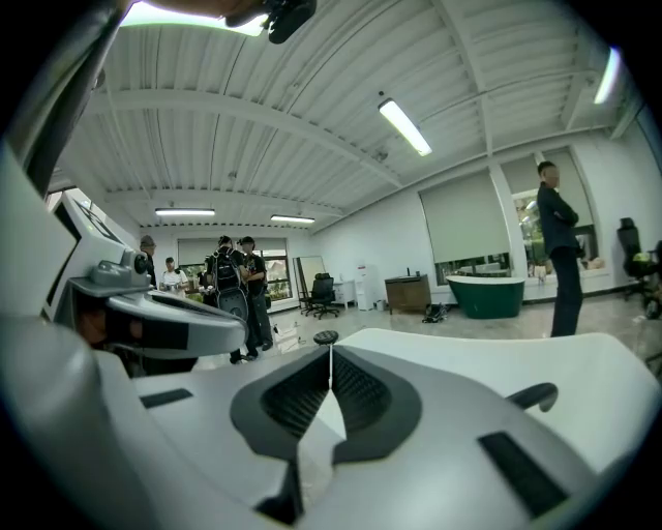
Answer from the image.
In this image, the depth of pixel (394,321) is roughly 2.61 m.
From the lens, pixel (427,255) is about 3.00 m away.
The estimated distance from pixel (427,255) to pixel (277,345) is 3.35 m.
Pixel (343,235) has a depth from the camera of 4.64 m.
